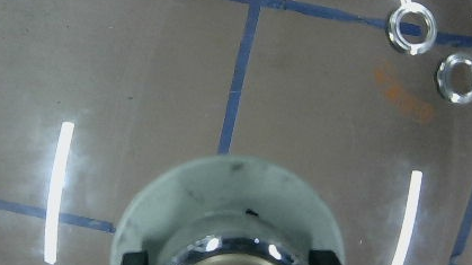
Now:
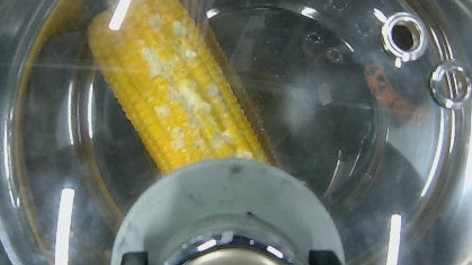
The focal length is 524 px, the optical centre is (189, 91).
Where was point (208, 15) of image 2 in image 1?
out of view
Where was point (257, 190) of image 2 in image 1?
moved
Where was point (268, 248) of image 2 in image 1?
moved
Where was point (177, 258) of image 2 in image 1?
moved
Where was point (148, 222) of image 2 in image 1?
moved
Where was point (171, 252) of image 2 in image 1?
moved
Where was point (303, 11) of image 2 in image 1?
out of view
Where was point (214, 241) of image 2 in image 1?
moved
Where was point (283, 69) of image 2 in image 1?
out of view
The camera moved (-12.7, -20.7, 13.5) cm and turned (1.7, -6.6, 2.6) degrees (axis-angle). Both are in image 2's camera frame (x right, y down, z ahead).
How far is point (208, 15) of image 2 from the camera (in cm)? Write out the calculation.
Same point in image 1: out of view, so can't triangulate
Depth by eye ~ 26.3 cm
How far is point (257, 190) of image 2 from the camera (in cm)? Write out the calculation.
Same point in image 1: it moved, so can't triangulate
Depth by eye ~ 15.4 cm
